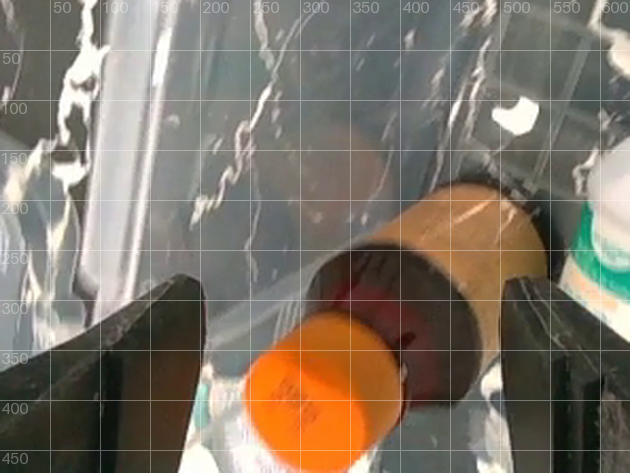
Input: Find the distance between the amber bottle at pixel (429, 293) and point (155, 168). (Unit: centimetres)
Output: 6.5
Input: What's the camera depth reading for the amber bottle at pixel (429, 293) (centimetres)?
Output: 17.6
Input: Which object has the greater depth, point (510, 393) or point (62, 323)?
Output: point (62, 323)
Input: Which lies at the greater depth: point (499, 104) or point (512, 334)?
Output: point (499, 104)
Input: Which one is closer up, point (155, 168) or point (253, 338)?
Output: point (155, 168)
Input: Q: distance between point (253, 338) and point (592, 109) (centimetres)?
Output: 10.6
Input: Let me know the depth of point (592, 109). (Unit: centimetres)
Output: 21.4
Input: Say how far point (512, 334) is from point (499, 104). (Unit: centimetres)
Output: 11.1
